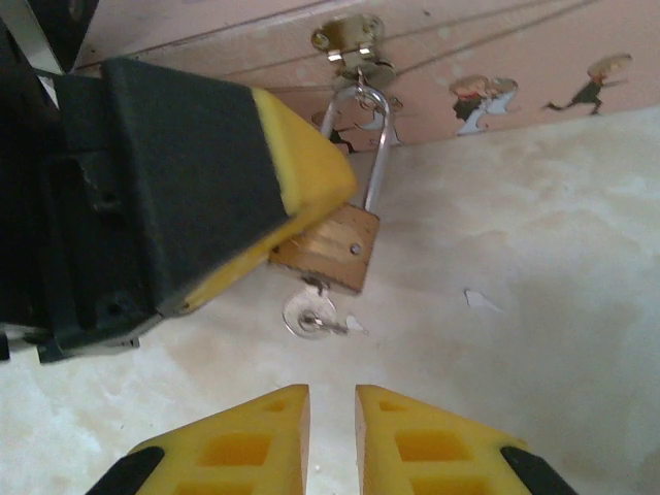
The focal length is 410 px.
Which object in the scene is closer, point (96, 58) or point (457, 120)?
point (96, 58)

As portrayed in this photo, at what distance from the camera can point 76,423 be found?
0.662ft

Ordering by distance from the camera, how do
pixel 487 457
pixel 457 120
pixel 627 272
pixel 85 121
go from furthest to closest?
pixel 457 120
pixel 627 272
pixel 85 121
pixel 487 457

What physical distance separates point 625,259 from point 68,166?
0.182 metres

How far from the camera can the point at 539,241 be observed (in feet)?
0.531

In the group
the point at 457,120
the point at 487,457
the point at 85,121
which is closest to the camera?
the point at 487,457

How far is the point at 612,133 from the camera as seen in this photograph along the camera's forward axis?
0.166 m

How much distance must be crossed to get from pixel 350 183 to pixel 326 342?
80mm

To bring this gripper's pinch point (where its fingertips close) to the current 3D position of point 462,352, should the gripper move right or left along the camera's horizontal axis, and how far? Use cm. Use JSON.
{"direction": "right", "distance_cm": 5.1}

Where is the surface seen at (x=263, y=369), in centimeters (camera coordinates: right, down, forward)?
(-3.0, 5.3, 18.1)

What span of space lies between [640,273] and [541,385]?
2.17 inches

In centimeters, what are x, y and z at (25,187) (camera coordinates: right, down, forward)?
(-6.2, -1.3, 8.2)

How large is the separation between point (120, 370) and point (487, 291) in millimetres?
179

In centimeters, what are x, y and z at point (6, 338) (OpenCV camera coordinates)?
(-6.6, 1.8, 8.2)

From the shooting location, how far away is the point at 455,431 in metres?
0.070

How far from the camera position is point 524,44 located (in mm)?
130

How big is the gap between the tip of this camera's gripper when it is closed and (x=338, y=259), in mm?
42

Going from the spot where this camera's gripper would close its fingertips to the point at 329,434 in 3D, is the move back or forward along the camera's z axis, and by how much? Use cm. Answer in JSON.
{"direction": "forward", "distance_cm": 7.1}

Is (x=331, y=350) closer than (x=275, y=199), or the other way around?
(x=275, y=199)

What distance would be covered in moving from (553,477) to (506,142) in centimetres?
15.3

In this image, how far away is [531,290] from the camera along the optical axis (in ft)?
0.517

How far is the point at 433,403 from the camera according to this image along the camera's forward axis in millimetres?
156

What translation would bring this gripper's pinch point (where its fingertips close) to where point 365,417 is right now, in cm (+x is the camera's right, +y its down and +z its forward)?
(0.6, -0.5, -1.9)

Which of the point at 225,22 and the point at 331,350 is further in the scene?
the point at 331,350

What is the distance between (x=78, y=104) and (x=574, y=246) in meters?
0.170

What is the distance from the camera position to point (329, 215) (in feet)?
0.396

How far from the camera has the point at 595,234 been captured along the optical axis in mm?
157
